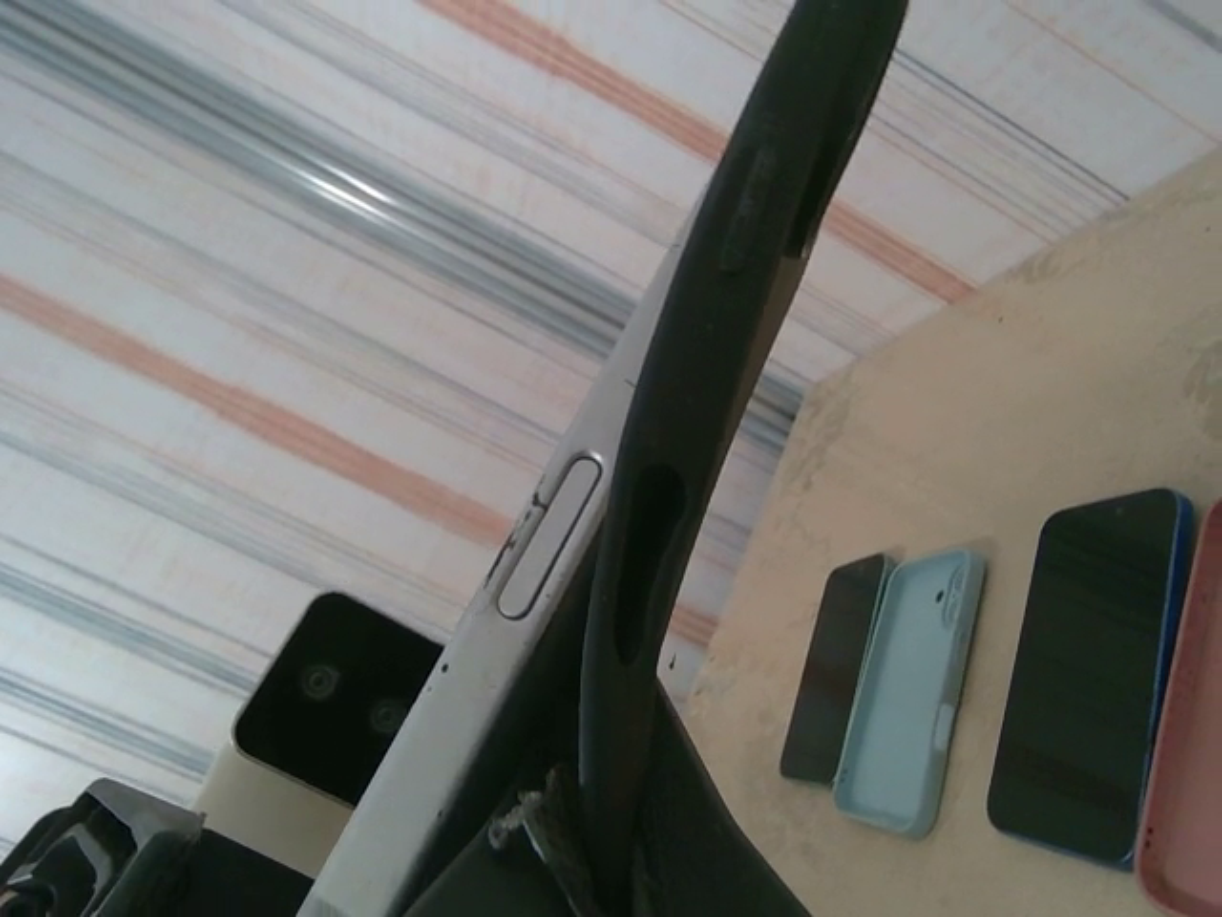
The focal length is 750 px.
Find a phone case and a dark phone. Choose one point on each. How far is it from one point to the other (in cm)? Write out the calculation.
Phone case: pixel (902, 725), depth: about 39.5 cm
Dark phone: pixel (854, 583), depth: about 49.9 cm
Offset in the image plane: about 5.8 cm
Depth offset = 49.9 - 39.5 = 10.4 cm
Straight-line distance = sqrt(offset in the image plane^2 + depth offset^2) = sqrt(5.8^2 + 10.4^2) = 11.9 cm
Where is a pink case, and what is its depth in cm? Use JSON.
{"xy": [1180, 822], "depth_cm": 24.6}
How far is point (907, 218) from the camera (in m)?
0.524
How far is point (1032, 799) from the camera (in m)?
0.298
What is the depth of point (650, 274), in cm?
73.0
